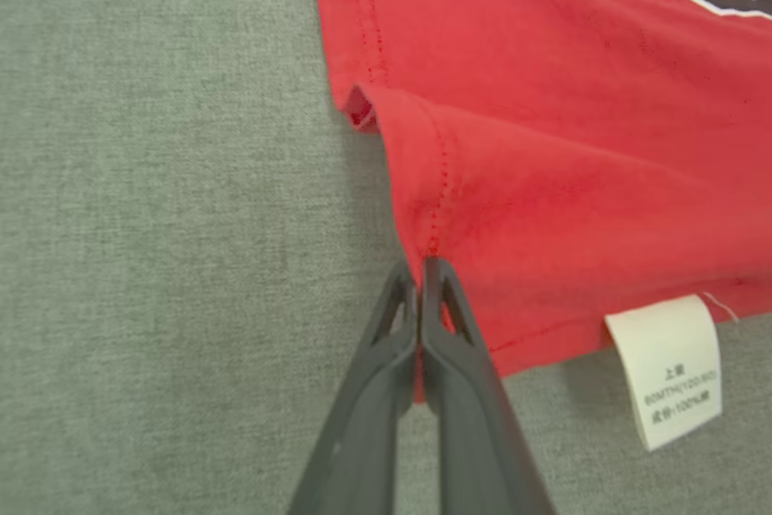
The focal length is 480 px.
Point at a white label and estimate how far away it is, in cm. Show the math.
Position in the image: (668, 368)
Opposite edges: (654, 304), (692, 431)
Apparent span = sqrt((692 - 654)^2 + (431 - 304)^2) = 133 px
Actual span ≈ 3.1 cm
Depth = focal length * actual span / apparent span = 480 * 3.1 / 133 = 11.2 cm
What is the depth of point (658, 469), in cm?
12.9
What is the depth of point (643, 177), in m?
0.146
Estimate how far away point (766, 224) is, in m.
0.145
